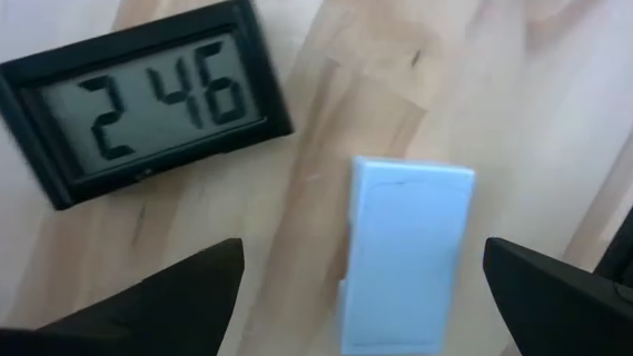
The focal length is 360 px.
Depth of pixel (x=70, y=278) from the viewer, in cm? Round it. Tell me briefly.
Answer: From the viewpoint of this photo, pixel (x=70, y=278) is 10 cm away.
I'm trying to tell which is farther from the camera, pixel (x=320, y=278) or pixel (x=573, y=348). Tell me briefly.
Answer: Out of pixel (x=320, y=278) and pixel (x=573, y=348), the one further from the camera is pixel (x=320, y=278).
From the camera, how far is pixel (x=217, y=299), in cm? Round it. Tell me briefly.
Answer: The distance from the camera to pixel (x=217, y=299) is 9 cm.
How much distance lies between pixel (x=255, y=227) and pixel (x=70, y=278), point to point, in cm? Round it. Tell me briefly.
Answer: The segment joining pixel (x=255, y=227) and pixel (x=70, y=278) has a length of 5 cm.
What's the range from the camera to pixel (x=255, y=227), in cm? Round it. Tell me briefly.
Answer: The range from the camera to pixel (x=255, y=227) is 11 cm.
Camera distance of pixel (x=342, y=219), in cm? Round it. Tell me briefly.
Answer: The range from the camera to pixel (x=342, y=219) is 11 cm.
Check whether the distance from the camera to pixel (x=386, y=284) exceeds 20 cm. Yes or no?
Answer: no
